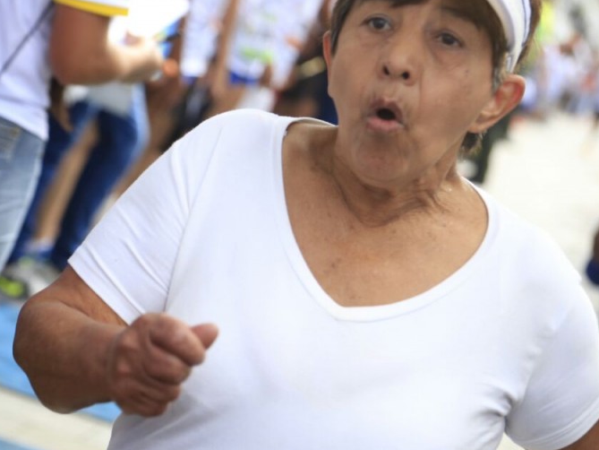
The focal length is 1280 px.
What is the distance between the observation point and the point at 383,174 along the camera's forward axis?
6.18ft

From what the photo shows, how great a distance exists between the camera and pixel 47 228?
266 inches

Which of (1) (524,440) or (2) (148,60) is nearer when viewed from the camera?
(1) (524,440)

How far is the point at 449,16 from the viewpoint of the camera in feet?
6.20

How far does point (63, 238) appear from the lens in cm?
594

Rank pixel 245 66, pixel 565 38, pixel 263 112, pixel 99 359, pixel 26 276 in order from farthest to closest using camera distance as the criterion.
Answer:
pixel 565 38
pixel 245 66
pixel 26 276
pixel 263 112
pixel 99 359

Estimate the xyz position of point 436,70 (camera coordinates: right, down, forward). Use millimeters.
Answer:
(201, -226, 1874)

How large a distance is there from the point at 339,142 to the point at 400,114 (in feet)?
0.45

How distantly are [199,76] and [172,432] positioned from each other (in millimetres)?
5517

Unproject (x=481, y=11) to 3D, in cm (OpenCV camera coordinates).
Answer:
(27, -32, 190)

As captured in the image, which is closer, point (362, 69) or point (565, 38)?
point (362, 69)

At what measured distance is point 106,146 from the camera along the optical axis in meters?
5.92

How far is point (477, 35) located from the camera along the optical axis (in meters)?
1.91

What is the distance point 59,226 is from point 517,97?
175 inches

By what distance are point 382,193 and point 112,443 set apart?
0.55 metres

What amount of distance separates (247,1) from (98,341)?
19.9ft

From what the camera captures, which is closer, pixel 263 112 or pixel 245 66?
pixel 263 112

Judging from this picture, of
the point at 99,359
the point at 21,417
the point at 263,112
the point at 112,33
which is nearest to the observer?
the point at 99,359

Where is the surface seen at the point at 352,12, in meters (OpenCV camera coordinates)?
(0.08, -0.32, 1.96)

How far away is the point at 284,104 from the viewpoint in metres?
7.85

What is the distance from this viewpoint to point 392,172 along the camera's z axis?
1886 mm

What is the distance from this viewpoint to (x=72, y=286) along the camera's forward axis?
1846mm

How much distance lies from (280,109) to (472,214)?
5.78m
